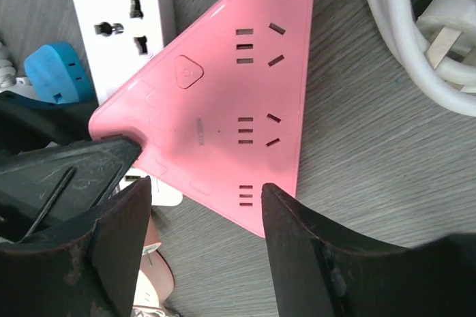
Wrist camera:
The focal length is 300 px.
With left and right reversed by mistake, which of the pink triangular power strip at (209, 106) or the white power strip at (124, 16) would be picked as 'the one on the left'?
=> the pink triangular power strip
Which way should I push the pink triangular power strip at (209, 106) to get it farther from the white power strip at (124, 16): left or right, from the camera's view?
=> right
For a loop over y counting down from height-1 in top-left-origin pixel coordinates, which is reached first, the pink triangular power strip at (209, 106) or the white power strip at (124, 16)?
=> the pink triangular power strip
